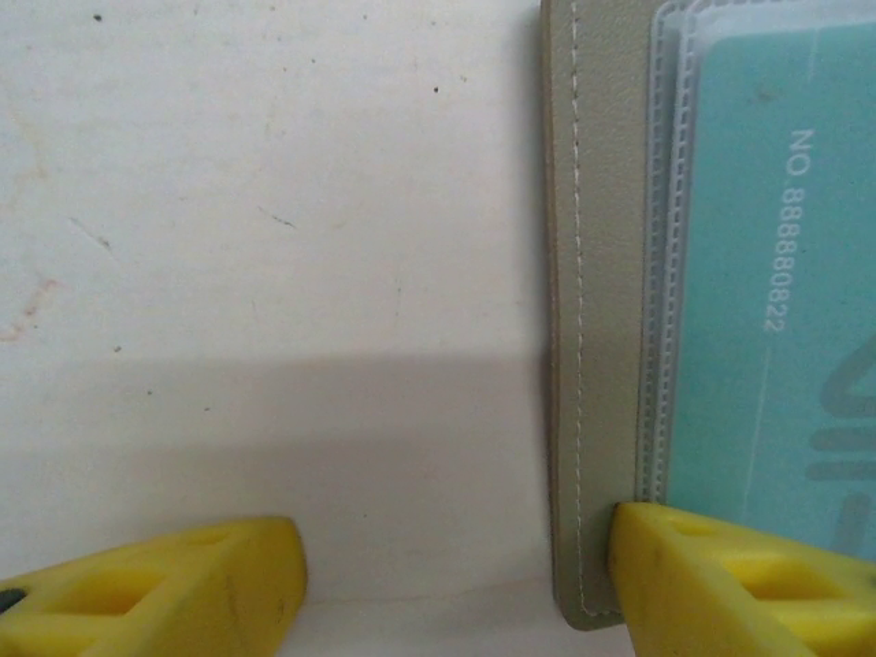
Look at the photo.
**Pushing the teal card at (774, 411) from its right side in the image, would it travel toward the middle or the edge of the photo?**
the middle

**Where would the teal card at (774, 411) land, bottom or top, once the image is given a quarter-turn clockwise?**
bottom

